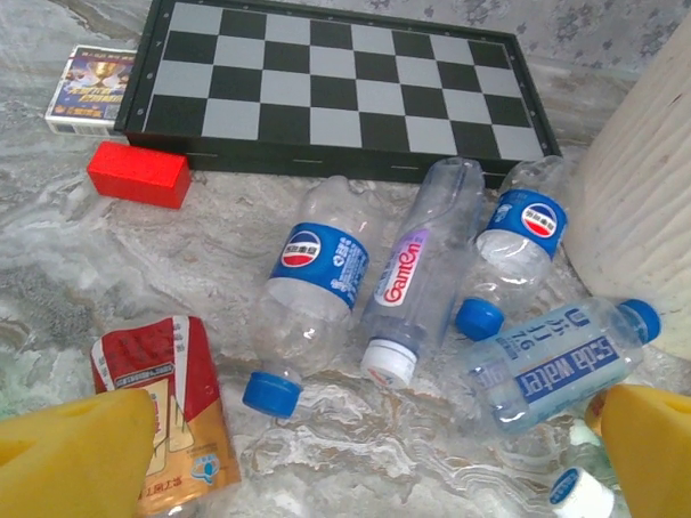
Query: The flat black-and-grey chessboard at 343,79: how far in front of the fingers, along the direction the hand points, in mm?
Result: It's 342 millimeters.
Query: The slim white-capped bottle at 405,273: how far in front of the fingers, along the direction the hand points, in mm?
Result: It's 182 millimeters.
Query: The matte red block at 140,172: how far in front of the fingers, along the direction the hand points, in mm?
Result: It's 235 millimeters.
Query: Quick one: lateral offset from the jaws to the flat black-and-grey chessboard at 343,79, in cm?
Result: Looks like 2.8 centimeters to the left.
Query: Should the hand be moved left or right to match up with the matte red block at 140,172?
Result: My answer: left.
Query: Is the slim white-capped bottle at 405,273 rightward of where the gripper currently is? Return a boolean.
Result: True
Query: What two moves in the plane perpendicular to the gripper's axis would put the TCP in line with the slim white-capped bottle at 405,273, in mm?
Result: Shift 19 millimeters to the right and 68 millimeters down.
